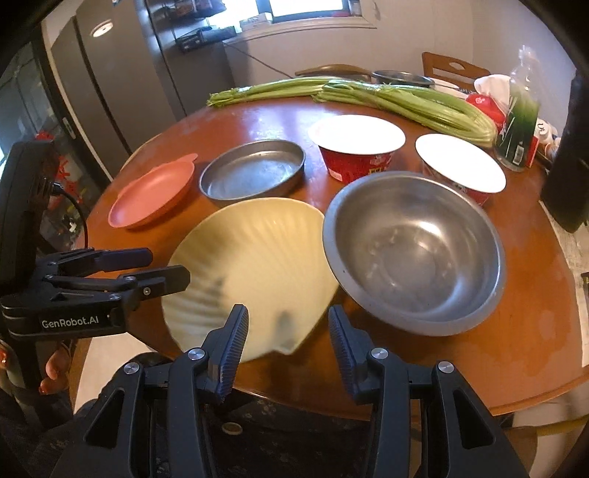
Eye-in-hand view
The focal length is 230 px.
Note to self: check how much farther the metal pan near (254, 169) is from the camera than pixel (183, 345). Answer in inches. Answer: 6.1
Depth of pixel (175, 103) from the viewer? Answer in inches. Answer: 30.5
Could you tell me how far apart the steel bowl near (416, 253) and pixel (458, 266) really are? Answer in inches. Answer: 1.6
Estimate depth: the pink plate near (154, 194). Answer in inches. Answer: 11.9
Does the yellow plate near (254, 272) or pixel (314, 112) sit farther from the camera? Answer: pixel (314, 112)
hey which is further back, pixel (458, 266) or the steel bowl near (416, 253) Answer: steel bowl near (416, 253)
